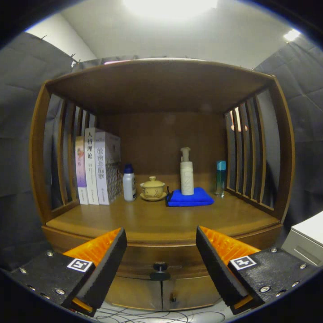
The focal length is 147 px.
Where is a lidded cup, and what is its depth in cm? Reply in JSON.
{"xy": [152, 188], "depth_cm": 44.8}
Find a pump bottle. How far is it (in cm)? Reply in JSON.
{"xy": [186, 174], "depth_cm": 48.1}
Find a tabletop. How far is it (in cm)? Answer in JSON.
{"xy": [159, 222], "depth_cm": 31.0}
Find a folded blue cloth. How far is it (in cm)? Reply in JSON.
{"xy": [190, 198], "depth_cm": 42.4}
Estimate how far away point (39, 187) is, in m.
0.235
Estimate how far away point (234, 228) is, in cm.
24.9
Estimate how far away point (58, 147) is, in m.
0.312
